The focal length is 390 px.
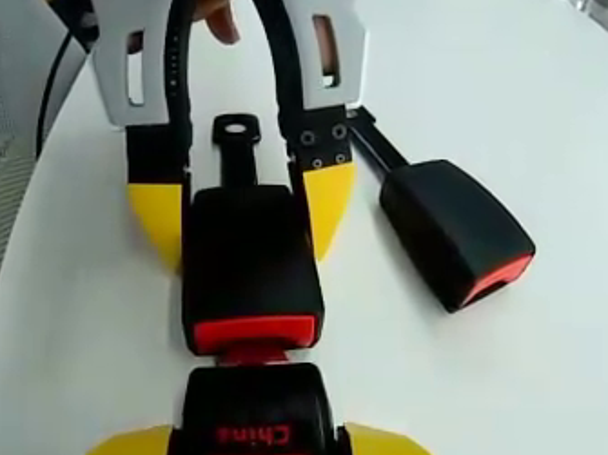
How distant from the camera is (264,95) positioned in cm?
26.8

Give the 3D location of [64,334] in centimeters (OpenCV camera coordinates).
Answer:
(-10.6, 4.6, 14.3)

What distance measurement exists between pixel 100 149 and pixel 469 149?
252mm

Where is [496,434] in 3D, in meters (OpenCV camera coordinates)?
(0.090, 0.087, 0.139)

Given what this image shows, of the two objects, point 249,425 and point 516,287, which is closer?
point 249,425

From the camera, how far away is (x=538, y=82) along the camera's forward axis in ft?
1.198

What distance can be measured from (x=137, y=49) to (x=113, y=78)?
0.53 inches

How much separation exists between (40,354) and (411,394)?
0.538 feet

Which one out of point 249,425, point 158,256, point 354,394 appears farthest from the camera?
point 158,256

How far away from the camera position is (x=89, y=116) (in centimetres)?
24.3

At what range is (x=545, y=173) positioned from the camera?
263 millimetres

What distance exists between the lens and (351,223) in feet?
0.661

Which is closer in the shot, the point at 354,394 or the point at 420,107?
the point at 354,394

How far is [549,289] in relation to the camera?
0.193 metres

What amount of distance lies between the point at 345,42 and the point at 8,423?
206 mm

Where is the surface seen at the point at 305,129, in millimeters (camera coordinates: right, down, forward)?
(1, -36, 140)

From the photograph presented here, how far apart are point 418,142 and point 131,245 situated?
0.633ft

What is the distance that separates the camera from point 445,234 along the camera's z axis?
0.166 meters

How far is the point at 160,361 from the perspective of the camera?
14.3cm

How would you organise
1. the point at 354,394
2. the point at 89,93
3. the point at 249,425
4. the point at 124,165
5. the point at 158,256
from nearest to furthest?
the point at 249,425
the point at 354,394
the point at 158,256
the point at 124,165
the point at 89,93

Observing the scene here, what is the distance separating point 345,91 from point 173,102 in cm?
6.2

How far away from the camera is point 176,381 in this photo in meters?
0.139
